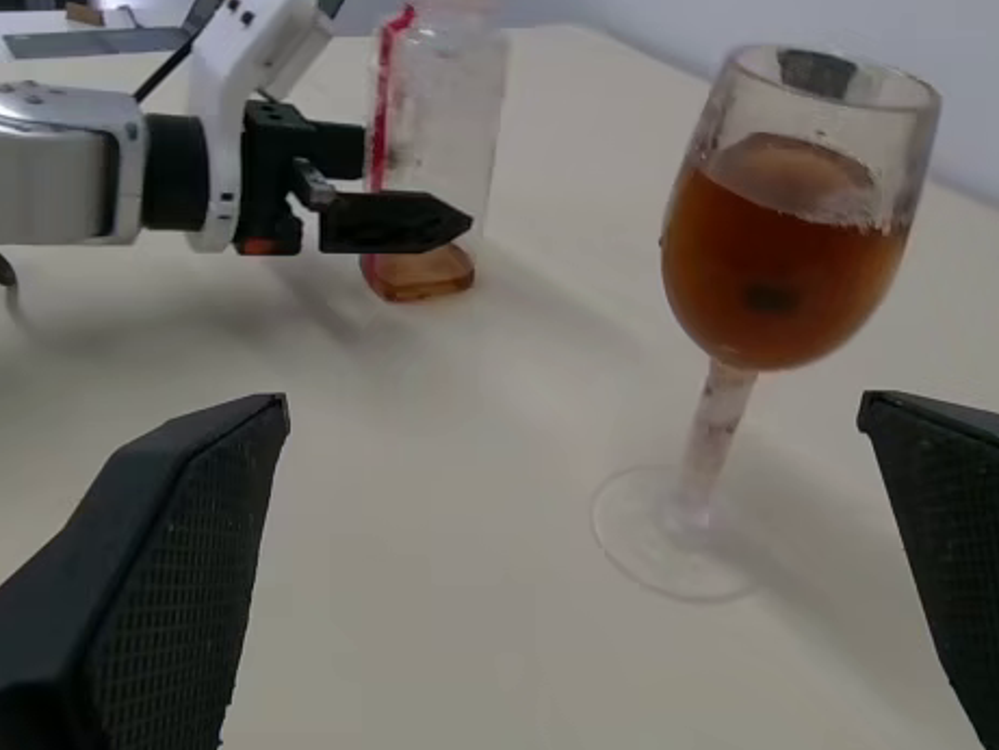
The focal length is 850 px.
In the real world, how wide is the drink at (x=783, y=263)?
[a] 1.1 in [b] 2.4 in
b
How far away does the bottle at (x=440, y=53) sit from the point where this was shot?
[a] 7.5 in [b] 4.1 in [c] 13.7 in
c
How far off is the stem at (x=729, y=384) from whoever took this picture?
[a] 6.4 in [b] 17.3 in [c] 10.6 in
c
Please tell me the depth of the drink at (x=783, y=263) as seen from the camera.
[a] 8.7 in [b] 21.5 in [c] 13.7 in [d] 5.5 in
a
